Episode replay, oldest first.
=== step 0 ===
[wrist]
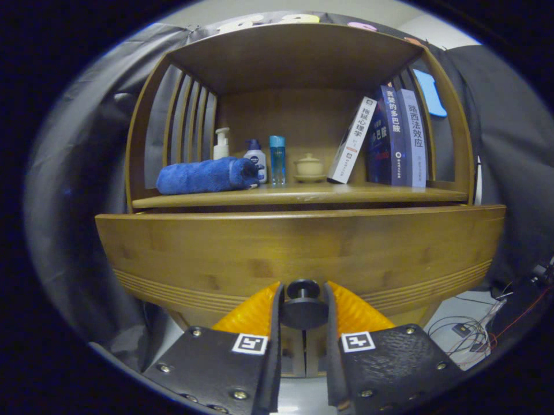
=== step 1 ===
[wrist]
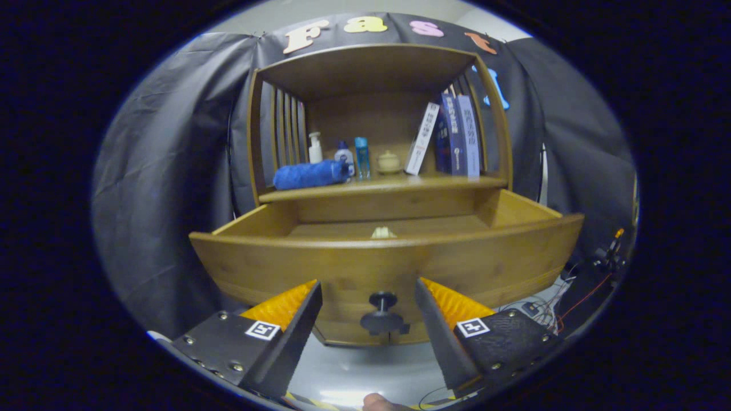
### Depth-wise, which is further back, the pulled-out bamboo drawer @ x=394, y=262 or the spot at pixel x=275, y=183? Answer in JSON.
{"estimate": "spot at pixel x=275, y=183"}

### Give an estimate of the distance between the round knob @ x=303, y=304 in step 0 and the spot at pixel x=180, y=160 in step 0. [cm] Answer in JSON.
{"estimate_cm": 40.7}

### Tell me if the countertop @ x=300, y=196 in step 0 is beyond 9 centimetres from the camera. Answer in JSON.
{"estimate": true}

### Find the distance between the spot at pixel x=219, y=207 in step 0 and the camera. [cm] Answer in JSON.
{"estimate_cm": 23.8}

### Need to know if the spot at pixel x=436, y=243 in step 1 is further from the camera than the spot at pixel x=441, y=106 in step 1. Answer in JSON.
{"estimate": false}

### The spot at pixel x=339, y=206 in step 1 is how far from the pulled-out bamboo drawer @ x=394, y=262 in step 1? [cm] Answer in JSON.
{"estimate_cm": 36.6}

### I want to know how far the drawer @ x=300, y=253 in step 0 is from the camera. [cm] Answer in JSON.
{"estimate_cm": 14.8}

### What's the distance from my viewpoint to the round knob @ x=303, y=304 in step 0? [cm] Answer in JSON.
{"estimate_cm": 11.3}

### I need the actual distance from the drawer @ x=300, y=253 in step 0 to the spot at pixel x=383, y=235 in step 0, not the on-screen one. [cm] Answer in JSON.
{"estimate_cm": 7.2}

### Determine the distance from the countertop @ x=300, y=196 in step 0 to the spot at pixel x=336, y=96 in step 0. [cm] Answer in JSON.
{"estimate_cm": 52.6}

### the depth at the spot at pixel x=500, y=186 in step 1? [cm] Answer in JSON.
{"estimate_cm": 32.0}

